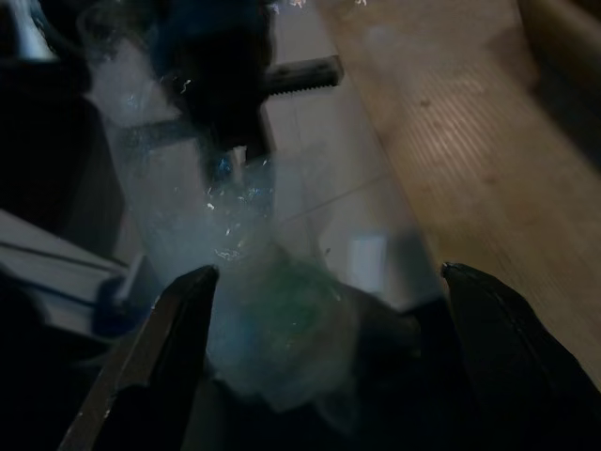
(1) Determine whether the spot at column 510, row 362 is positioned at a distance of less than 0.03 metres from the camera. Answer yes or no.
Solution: no
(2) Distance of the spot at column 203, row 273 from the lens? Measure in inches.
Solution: It's roughly 4.0 inches from the lens.
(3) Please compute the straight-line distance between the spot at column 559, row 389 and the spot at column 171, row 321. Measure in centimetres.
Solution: ~7.3 centimetres
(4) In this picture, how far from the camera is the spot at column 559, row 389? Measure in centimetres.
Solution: The depth is 6.5 centimetres.
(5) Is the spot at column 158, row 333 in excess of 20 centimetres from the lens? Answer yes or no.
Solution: no
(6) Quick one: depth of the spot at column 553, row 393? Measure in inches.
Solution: Approximately 2.6 inches.
